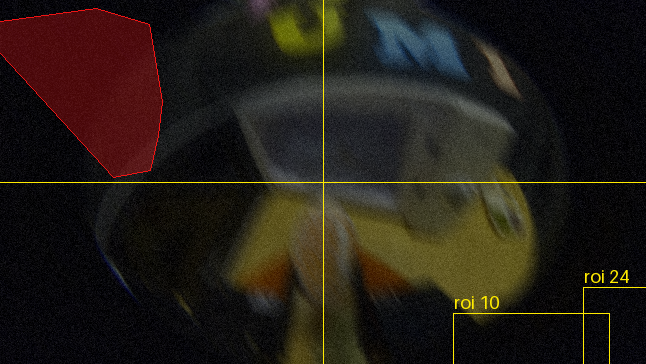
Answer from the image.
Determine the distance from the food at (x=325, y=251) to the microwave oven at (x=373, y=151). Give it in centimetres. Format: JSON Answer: {"result_cm": 33.2}
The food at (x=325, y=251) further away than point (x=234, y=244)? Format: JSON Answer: {"result": false}
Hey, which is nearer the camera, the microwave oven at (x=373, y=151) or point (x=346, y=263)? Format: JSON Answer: {"result": "point (x=346, y=263)"}
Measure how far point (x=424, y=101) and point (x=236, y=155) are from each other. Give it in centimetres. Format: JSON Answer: {"result_cm": 30.6}
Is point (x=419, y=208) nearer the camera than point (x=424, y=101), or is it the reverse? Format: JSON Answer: {"result": "point (x=424, y=101)"}
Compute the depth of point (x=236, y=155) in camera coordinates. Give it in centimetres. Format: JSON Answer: {"result_cm": 26.4}
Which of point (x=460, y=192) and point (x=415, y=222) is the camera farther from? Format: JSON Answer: {"result": "point (x=415, y=222)"}
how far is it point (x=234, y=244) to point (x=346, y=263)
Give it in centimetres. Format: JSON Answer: {"result_cm": 23.8}
